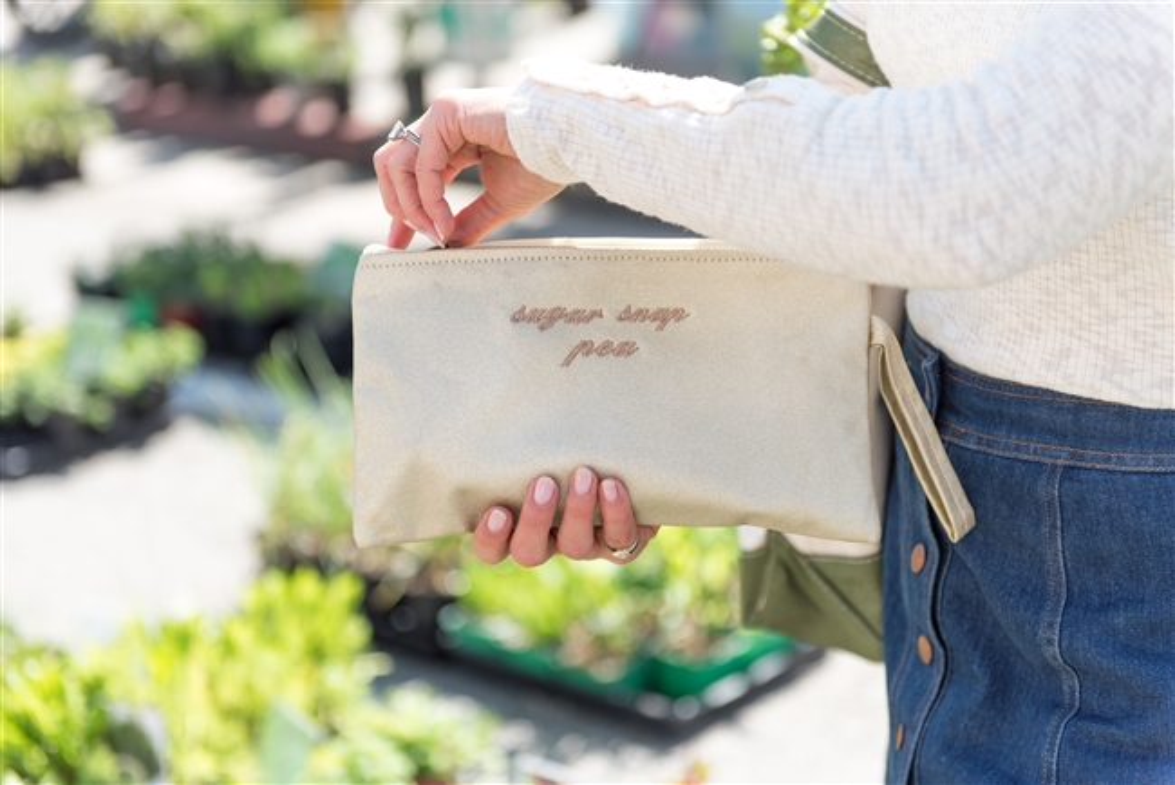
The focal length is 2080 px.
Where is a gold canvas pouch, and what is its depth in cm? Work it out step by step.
Pixel: (624, 386)
Opposite edges: (358, 369), (922, 407)
Span in pixels = √((922 − 358)² + (407 − 369)²) = 565 px
Actual span ≈ 25.0 cm
Distance = focal length × actual span ÷ span in pixels = 2080 × 25.0 ÷ 565 = 92.0 cm
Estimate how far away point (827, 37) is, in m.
0.941
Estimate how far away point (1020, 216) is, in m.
0.772
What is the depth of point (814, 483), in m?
0.920
